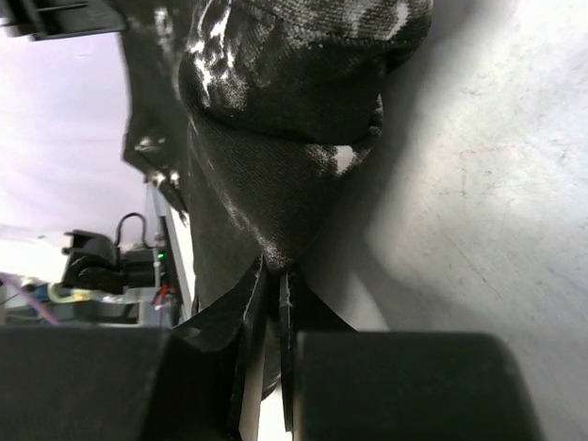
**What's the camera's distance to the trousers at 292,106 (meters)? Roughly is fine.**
Approximately 0.12 m.

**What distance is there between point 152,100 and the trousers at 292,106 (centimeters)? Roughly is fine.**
Approximately 26 cm.

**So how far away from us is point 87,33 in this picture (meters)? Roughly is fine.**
Approximately 0.34 m.

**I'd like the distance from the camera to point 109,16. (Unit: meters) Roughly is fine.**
Approximately 0.33 m.

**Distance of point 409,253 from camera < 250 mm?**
Yes.

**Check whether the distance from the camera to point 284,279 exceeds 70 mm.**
Yes.

